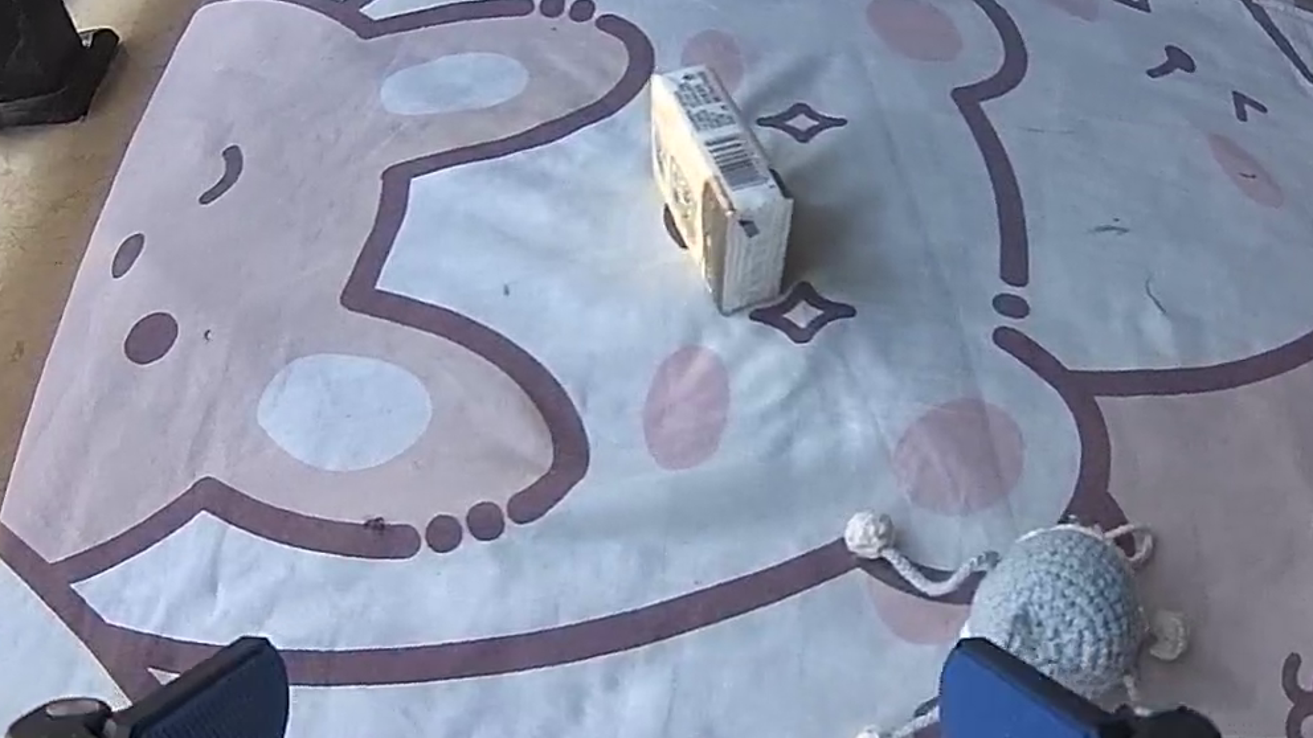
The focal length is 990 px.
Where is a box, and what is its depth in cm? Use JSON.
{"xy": [722, 195], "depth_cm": 31.0}
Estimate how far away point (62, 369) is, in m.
0.360
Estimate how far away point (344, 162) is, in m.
0.396
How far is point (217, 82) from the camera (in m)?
0.431
